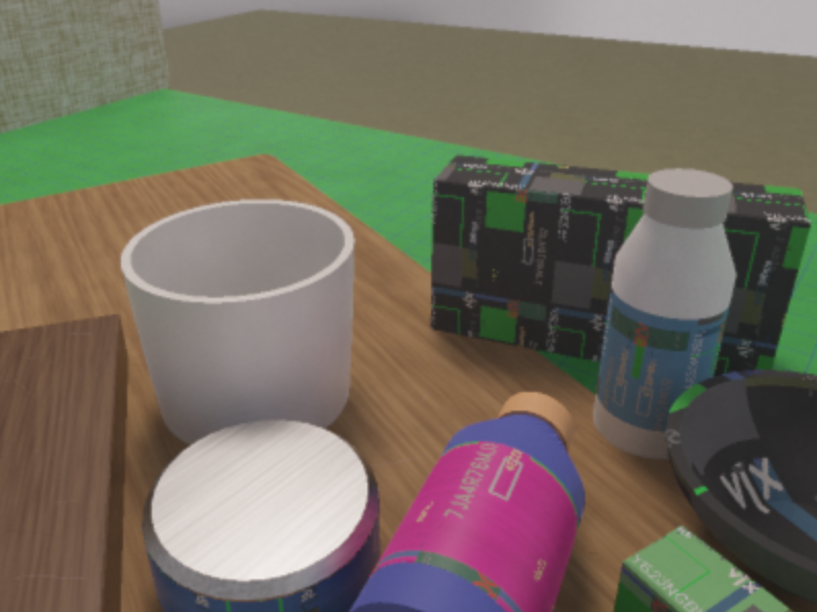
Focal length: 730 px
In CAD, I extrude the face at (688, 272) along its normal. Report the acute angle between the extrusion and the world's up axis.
68°
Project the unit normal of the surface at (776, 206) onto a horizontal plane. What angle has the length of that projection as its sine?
0°
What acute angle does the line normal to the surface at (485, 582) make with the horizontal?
67°
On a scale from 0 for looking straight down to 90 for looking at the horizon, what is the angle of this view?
59°
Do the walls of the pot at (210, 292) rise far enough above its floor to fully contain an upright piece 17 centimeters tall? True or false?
false
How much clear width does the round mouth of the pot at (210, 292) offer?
10 centimeters
